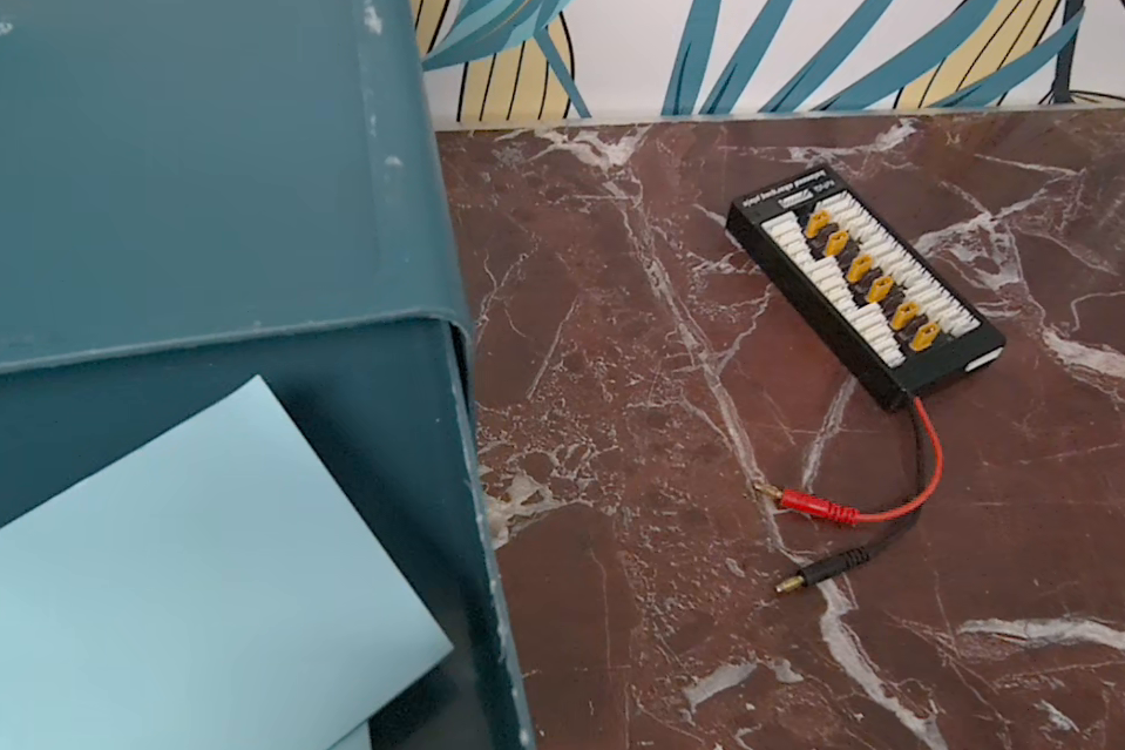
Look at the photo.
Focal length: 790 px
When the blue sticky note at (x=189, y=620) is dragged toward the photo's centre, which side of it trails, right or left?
left
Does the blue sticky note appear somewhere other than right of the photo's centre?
yes
